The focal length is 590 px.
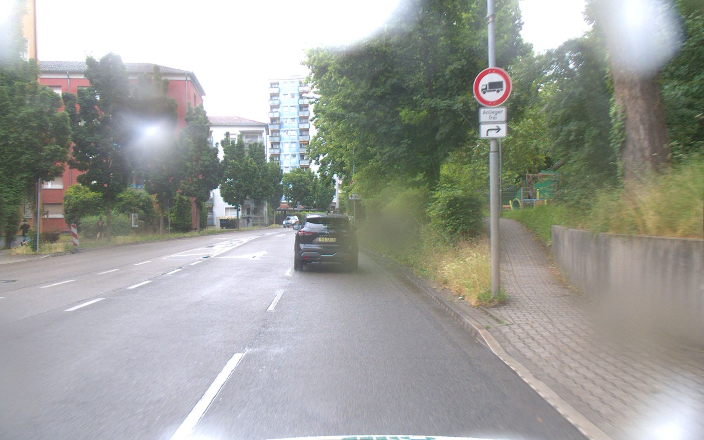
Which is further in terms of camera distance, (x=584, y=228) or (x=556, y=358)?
(x=584, y=228)

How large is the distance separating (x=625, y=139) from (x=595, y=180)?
1470 mm

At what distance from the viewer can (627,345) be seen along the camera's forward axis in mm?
6491

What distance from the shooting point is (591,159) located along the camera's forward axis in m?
11.9

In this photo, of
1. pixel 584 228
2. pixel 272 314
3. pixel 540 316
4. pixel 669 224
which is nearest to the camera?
pixel 669 224

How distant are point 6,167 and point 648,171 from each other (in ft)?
85.5

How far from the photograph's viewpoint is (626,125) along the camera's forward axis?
9226 mm

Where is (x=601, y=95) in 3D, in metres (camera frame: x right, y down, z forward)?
(4.41, -2.08, 10.71)

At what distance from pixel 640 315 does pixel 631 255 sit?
0.79 meters

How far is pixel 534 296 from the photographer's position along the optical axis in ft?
31.4

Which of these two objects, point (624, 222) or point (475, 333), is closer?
point (475, 333)

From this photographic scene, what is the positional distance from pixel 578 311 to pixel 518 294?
5.27 feet

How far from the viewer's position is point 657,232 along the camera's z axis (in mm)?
7488

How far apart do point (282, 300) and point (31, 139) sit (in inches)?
792

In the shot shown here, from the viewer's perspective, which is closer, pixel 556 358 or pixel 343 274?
pixel 556 358

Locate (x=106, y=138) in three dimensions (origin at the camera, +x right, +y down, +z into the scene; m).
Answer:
(-14.65, -4.31, 34.47)

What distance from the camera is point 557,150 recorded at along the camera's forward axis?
11.7m

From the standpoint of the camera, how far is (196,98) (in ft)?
210

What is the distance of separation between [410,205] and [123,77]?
2164cm

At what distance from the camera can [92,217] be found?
153 ft

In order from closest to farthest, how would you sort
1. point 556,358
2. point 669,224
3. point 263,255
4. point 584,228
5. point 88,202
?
point 556,358
point 669,224
point 584,228
point 263,255
point 88,202

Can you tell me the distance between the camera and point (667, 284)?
280 inches

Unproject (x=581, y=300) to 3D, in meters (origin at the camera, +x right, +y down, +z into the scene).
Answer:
(3.43, 1.22, 9.06)
